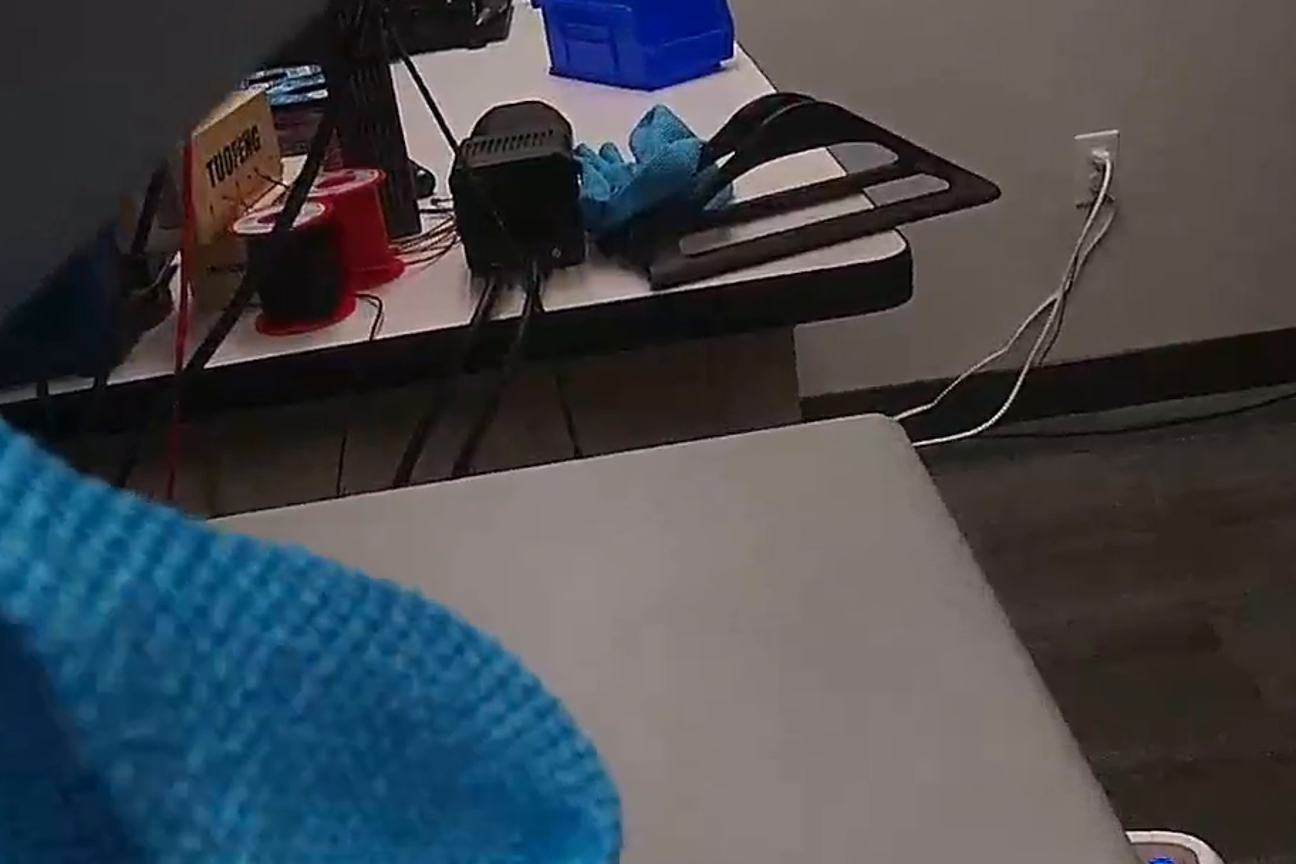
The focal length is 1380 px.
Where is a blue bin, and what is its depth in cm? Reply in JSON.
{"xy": [635, 24], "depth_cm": 123.8}
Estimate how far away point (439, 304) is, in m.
0.812
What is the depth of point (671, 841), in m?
0.400
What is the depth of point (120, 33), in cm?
7.1
